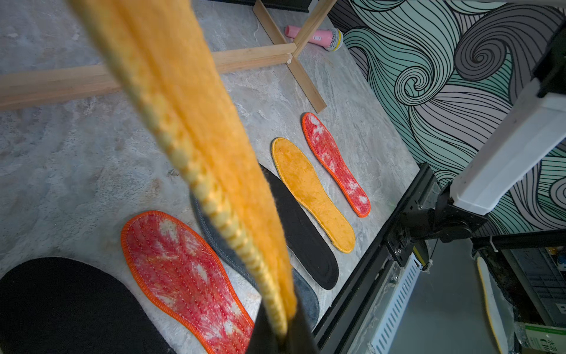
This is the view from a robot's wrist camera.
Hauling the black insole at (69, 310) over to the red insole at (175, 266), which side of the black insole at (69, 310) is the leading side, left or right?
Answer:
right
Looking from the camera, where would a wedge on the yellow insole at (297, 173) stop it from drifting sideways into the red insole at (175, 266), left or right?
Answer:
left
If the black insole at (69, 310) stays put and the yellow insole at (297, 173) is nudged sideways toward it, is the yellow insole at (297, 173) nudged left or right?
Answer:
left
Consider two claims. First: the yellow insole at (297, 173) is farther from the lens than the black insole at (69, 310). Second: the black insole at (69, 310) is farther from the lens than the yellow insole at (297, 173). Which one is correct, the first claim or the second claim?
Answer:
the first claim
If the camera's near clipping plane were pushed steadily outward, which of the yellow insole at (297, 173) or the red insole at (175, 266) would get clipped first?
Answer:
the red insole
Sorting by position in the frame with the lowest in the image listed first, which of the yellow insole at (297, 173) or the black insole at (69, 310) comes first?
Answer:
the black insole
